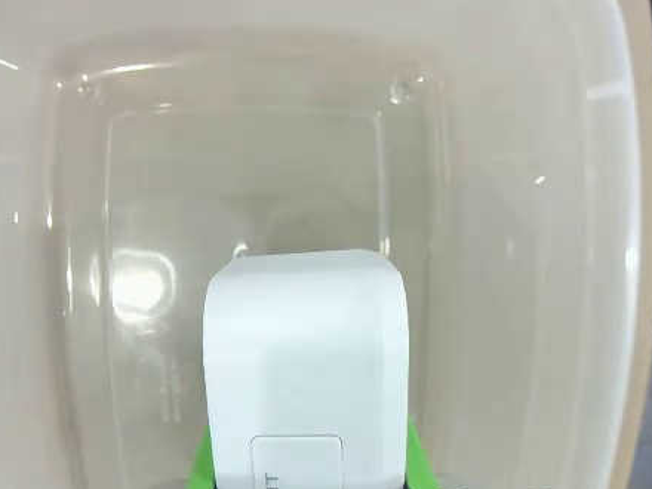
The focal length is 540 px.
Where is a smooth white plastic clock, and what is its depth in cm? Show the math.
Position in the image: (303, 374)
Edge pixels: (211, 435), (406, 435)
Apparent span = 406 - 211 = 195 px
Physical span ≈ 4.3 cm
Distance from the camera = focal length · physical span / apparent span = 540 · 4.3 / 195 = 11.9 cm
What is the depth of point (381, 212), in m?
0.220
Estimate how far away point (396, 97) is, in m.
0.213
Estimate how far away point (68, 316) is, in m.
0.219
